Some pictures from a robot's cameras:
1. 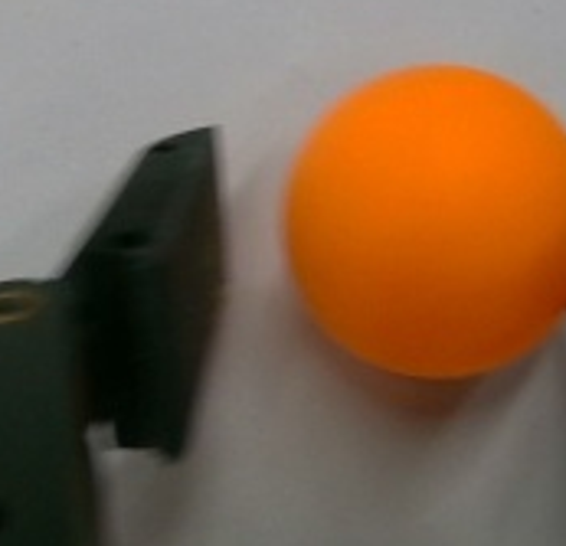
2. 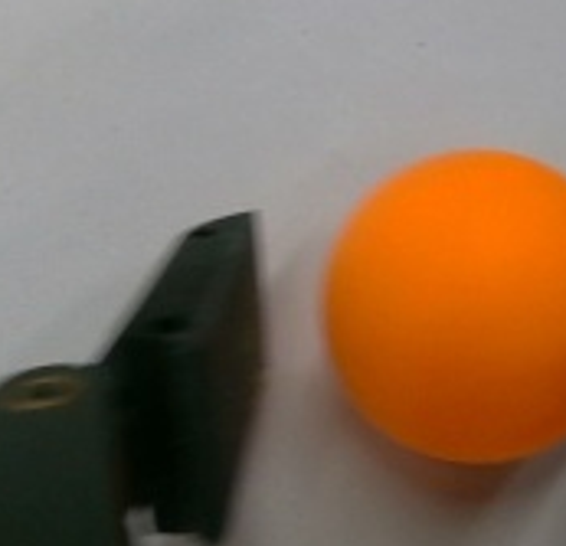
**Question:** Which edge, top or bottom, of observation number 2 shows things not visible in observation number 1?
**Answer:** top

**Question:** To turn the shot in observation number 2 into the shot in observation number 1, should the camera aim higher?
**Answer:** no

